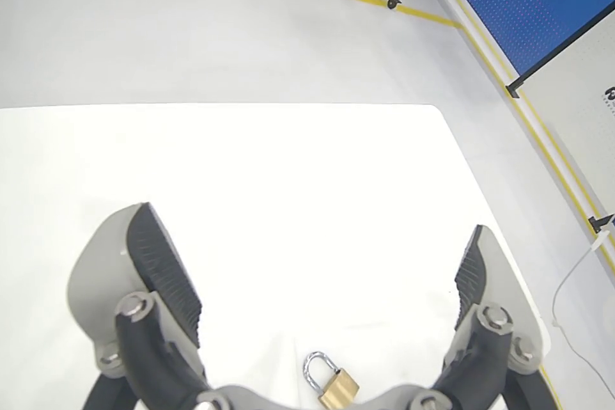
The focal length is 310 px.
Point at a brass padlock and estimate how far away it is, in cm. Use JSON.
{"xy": [339, 394], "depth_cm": 35.8}
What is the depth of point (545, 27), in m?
2.557
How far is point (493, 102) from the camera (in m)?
2.647
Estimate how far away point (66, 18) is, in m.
1.121
